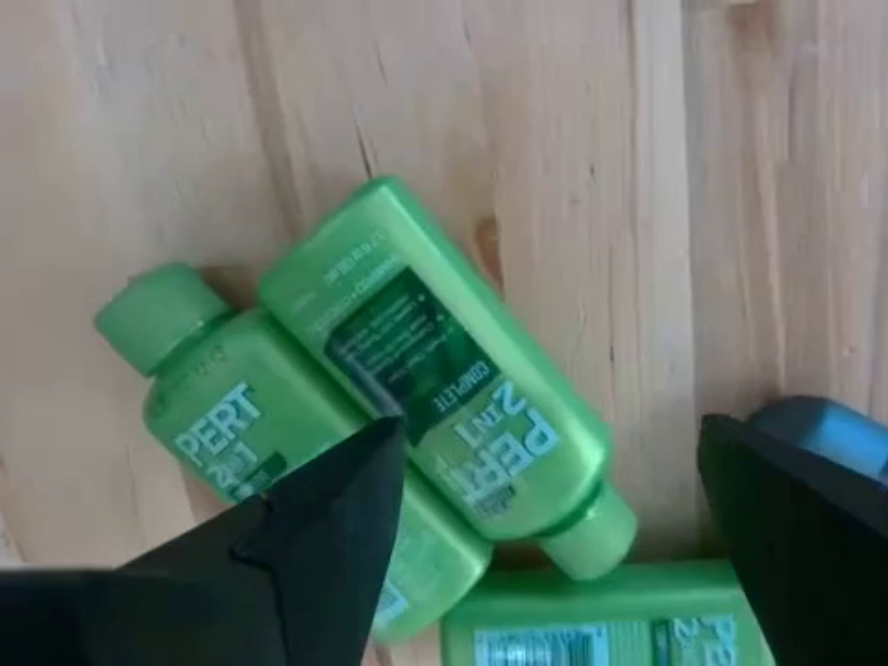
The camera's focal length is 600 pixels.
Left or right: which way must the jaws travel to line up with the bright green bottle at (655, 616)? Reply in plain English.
The side of the gripper that the bright green bottle at (655, 616) is on is the right.

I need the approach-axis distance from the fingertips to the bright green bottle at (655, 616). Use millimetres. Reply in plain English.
Projected onto the approach axis, the distance from the fingertips to the bright green bottle at (655, 616) comes to 11 mm.

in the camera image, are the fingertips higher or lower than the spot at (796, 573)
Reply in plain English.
The fingertips are higher in the camera image.

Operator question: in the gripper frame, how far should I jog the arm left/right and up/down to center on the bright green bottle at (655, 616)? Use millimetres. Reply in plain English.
The sideways and vertical offset from the gripper's axis to the bright green bottle at (655, 616) is 24 mm right and 54 mm down.

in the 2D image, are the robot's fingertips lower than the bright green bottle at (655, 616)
No.

